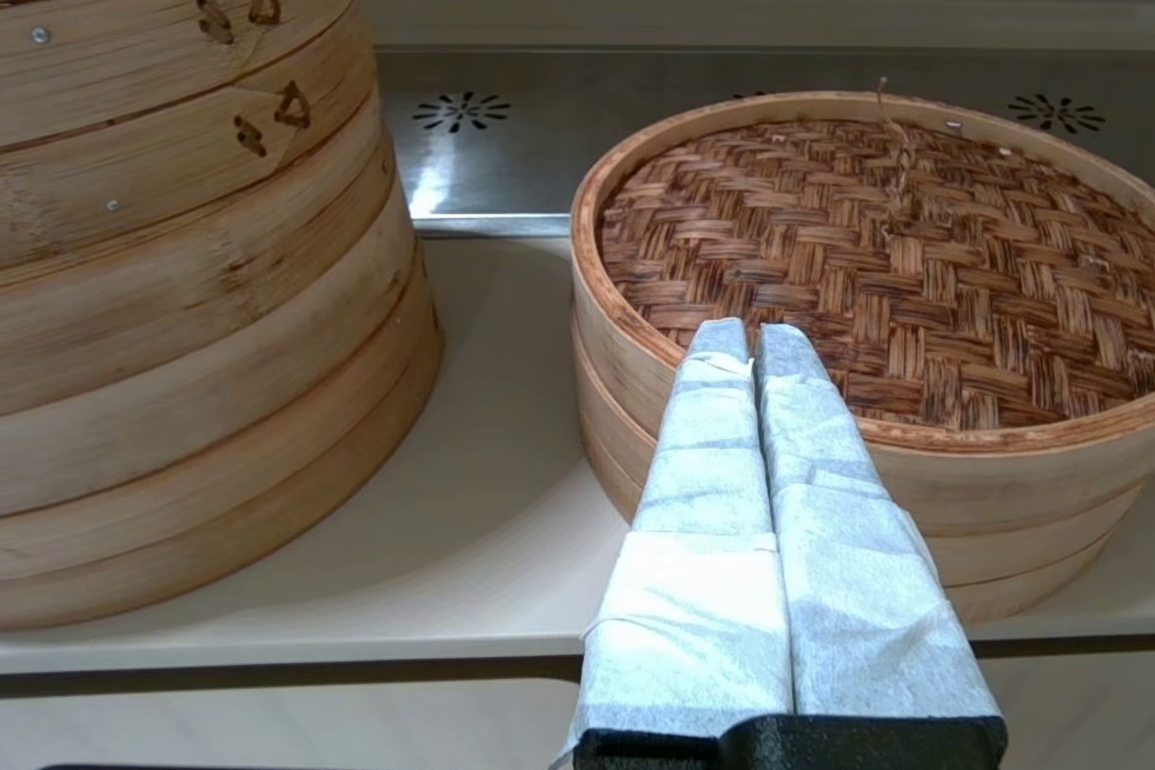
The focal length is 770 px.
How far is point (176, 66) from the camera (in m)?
0.225
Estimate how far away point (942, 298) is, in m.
0.287
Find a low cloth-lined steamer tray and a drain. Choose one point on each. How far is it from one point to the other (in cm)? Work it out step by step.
Low cloth-lined steamer tray: at (997, 283), depth ≈ 29.3 cm
Drain: at (449, 112), depth ≈ 59.8 cm
Offset in the image plane ≈ 35.0 cm
Depth offset = 59.8 − 29.3 = 30.5 cm
Distance = √(offset in the image plane² + depth offset²) = √(35.0² + 30.5²) = 46.4 cm
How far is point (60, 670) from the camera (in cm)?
30.6
